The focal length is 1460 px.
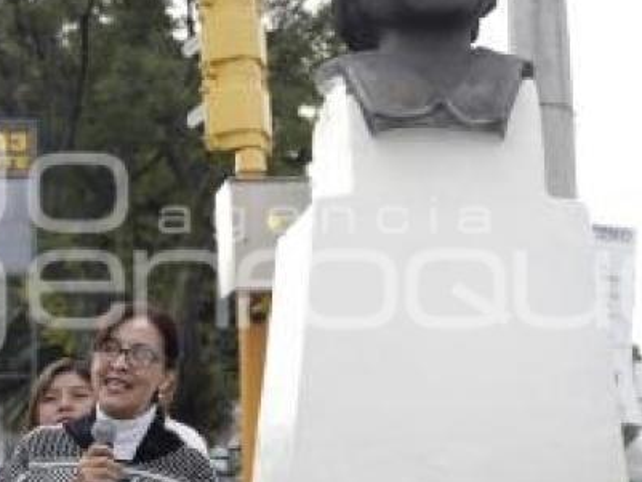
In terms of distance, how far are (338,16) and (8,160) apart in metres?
12.0

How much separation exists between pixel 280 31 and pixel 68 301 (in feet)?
17.5

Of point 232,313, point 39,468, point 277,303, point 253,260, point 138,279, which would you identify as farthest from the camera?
point 138,279

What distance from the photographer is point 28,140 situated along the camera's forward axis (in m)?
16.2

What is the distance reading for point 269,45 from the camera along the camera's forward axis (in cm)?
2245

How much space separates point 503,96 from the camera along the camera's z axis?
430 cm

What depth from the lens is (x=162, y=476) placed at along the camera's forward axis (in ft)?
12.7

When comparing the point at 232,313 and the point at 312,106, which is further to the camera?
the point at 312,106

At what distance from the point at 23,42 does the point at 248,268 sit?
55.9 feet

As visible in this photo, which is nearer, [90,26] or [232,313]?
[232,313]

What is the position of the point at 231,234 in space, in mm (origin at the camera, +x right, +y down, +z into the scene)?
(-387, -28, 6271)

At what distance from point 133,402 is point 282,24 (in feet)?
62.7

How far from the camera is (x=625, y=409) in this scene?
6.15 metres

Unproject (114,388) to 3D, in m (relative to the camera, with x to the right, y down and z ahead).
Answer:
(-0.56, 0.40, 3.89)

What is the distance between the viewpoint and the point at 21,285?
23.1 meters

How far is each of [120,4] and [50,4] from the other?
3.59 feet

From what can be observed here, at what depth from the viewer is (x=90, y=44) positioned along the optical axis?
22476mm

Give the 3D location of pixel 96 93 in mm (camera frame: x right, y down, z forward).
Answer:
(-3412, -2247, 22006)

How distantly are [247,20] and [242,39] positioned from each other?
0.33ft

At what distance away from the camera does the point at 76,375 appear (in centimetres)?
512

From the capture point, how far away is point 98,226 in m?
20.4

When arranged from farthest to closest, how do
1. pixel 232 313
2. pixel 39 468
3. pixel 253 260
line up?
pixel 232 313 → pixel 253 260 → pixel 39 468

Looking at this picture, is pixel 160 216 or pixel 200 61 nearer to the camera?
pixel 200 61
